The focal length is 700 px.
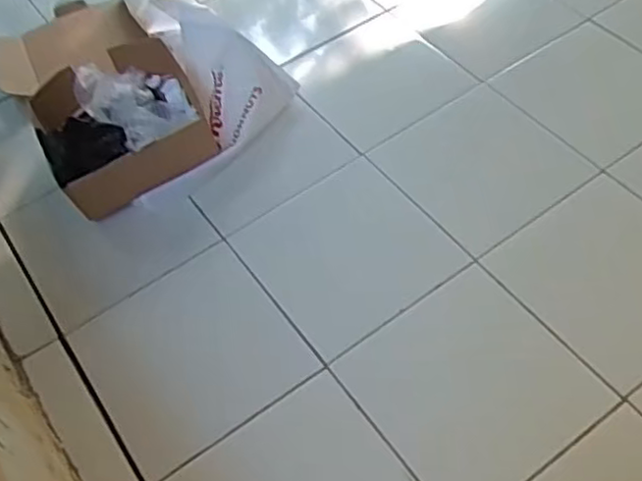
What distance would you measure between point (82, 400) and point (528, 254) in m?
0.74

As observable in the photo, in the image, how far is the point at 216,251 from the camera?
1.20 metres

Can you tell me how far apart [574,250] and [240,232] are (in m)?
0.57

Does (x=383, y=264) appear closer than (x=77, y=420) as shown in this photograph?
No

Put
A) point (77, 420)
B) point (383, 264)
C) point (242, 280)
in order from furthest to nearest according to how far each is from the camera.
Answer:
point (383, 264) > point (242, 280) > point (77, 420)

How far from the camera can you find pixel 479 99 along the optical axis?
4.520ft

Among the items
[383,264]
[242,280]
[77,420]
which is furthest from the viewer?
[383,264]

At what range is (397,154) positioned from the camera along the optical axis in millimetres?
1325

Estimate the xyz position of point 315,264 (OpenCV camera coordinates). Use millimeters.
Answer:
(-10, 44, 1265)

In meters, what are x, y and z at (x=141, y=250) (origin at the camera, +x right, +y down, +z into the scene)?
(-0.307, 0.018, 1.198)

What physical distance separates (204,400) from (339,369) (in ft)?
0.68

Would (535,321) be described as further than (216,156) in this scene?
No

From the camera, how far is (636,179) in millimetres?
1216

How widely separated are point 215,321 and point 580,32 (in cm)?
90.9

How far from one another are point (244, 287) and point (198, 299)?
0.08 metres

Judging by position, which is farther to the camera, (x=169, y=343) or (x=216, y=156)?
(x=216, y=156)

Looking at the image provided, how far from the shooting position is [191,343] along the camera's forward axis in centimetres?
111.6

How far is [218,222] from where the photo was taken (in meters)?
1.23

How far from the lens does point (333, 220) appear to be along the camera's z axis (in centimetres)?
129.4

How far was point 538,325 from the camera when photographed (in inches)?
41.13

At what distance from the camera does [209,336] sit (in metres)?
1.12

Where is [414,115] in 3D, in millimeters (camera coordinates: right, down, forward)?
(187, -249, 1391)

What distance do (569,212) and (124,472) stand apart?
0.85 metres
